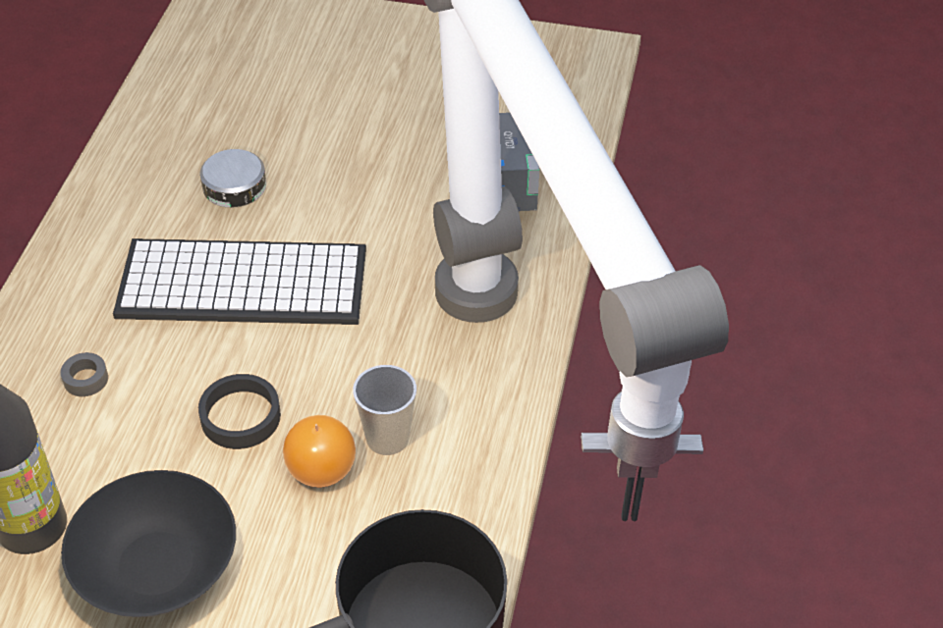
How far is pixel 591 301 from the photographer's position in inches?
122.27

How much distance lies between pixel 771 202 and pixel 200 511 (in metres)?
2.044

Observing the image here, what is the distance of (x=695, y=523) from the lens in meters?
2.731

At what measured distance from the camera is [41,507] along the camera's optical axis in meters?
1.526

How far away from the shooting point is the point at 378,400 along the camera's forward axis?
1661mm

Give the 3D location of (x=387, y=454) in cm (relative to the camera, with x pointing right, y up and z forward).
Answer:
(-9.5, -16.0, 165.7)

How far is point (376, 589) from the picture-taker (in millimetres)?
1536

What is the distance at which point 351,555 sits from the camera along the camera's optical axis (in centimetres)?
147.4

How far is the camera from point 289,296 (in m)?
1.797

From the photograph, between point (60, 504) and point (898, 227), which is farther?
point (898, 227)

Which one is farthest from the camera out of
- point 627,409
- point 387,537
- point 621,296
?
point 387,537

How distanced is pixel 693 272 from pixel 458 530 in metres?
0.416

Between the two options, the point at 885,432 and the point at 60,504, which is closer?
the point at 60,504

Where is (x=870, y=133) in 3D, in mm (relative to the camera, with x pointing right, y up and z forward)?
(952, 430, 3475)

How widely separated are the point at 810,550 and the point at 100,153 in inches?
58.49

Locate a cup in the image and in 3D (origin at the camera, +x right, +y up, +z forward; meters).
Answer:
[385,397], at (-0.098, -0.096, 1.661)

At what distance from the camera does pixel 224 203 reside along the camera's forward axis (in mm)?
1916

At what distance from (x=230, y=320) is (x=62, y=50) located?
6.968ft
